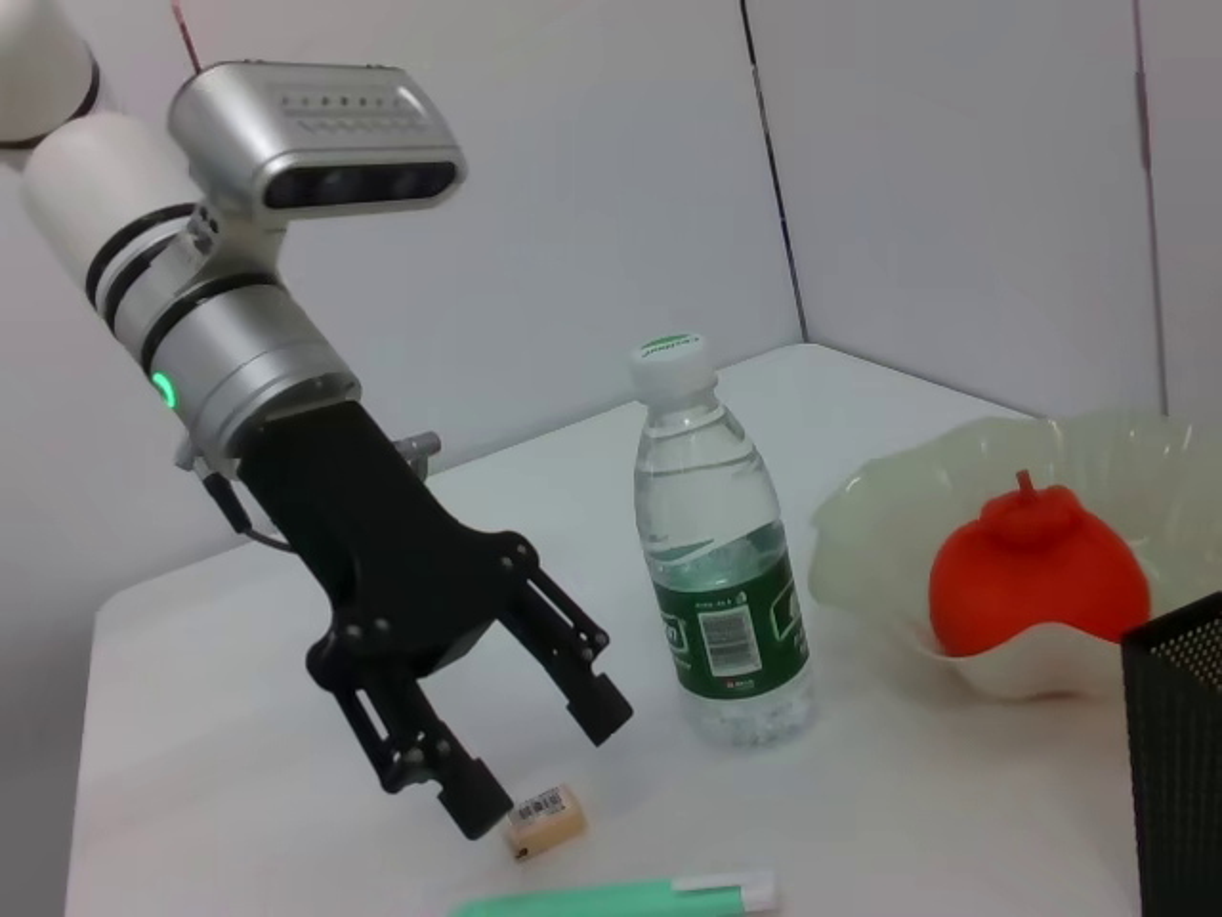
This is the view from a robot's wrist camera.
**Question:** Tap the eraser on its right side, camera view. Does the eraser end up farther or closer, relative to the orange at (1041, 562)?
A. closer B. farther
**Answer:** B. farther

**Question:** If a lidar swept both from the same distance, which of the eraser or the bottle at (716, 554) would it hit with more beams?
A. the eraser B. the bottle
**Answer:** B. the bottle

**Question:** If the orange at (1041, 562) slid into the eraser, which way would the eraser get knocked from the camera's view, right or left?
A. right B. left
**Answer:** B. left

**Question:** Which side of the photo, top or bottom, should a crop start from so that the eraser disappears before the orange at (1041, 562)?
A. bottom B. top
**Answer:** A. bottom

